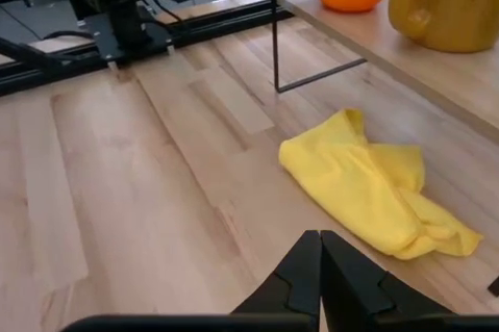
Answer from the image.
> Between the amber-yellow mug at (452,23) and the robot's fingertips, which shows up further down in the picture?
the robot's fingertips
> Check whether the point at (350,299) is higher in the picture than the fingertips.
no
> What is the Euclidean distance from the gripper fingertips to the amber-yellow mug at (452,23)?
28.2 centimetres
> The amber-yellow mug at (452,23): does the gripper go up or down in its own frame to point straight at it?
up
